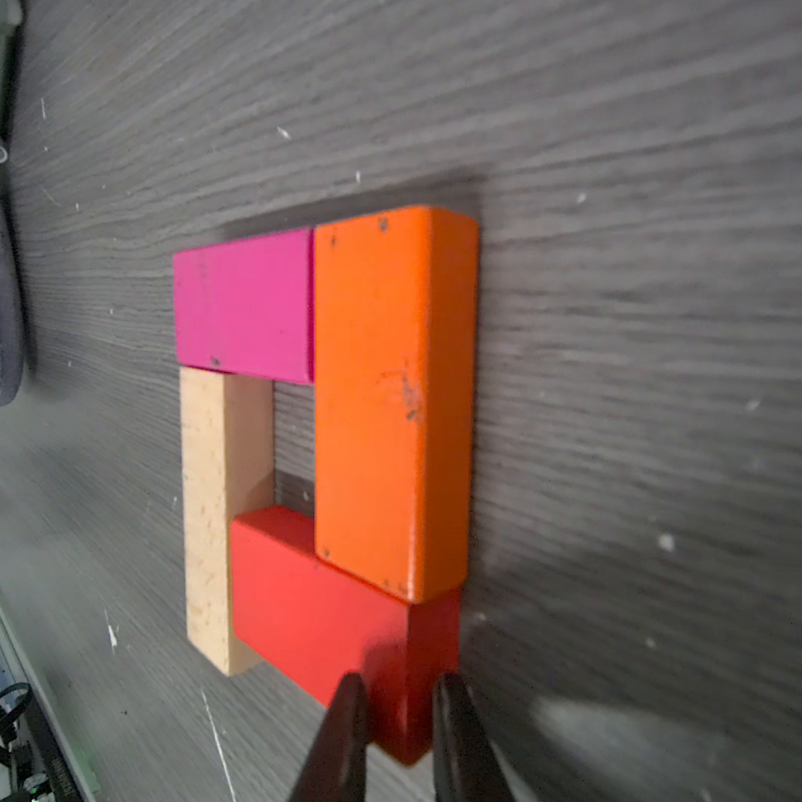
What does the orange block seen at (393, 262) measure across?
1.2 inches
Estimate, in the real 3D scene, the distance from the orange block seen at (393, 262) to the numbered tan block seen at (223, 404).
2.6 inches
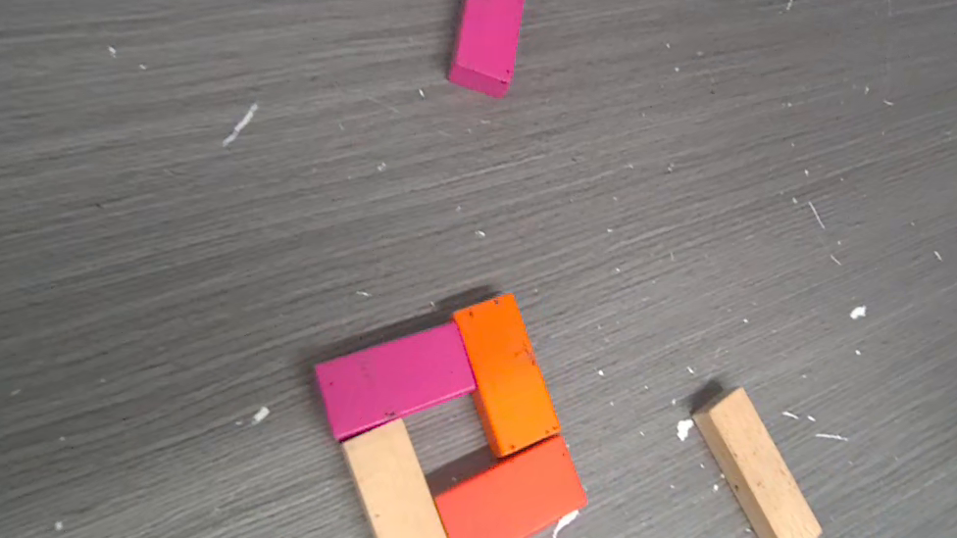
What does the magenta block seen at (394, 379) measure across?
1.1 inches
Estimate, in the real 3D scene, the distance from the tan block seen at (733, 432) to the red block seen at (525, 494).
4.3 inches
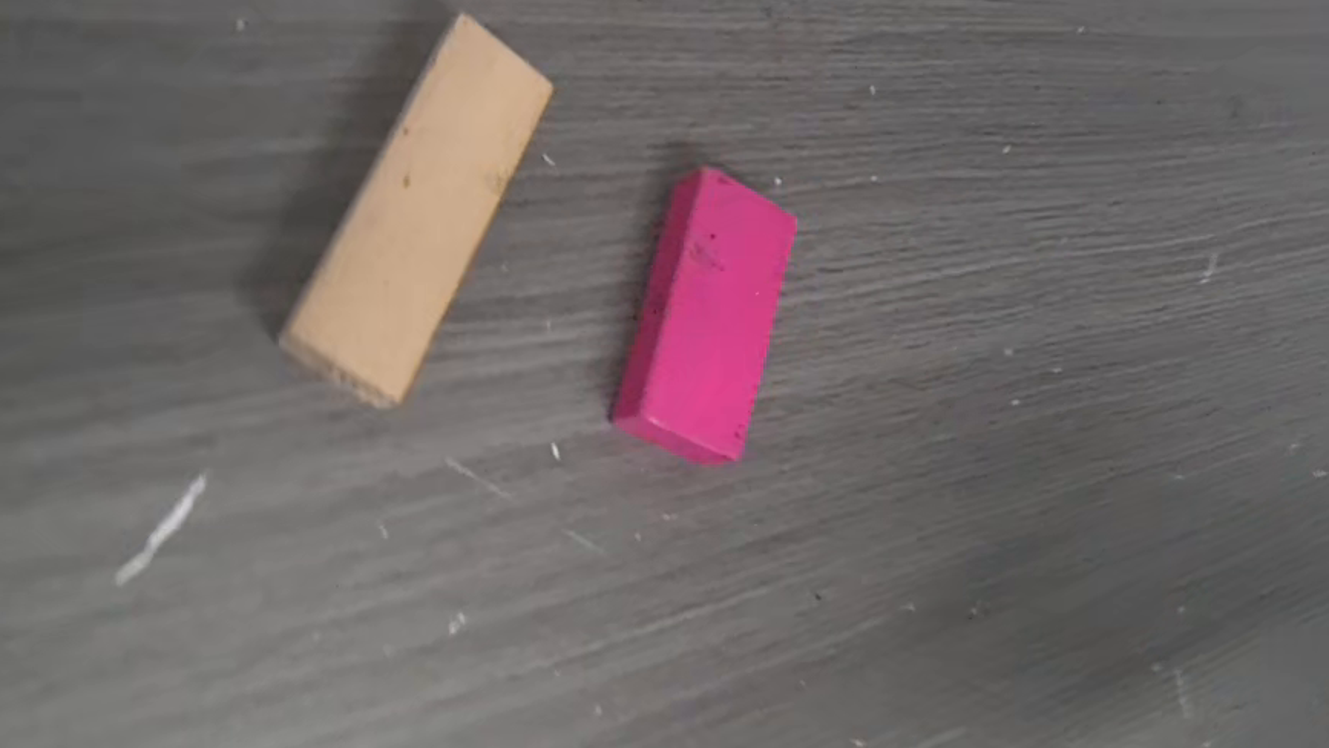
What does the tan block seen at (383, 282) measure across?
1.0 inches
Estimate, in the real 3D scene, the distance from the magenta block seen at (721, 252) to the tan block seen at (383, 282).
3.2 inches
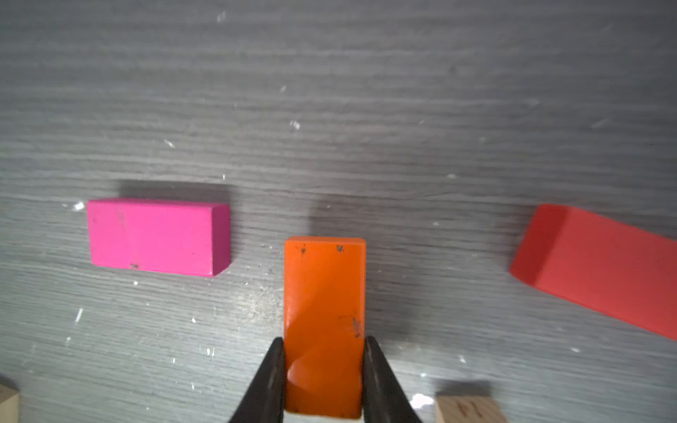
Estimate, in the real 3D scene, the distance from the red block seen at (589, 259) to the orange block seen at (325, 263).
3.6 inches
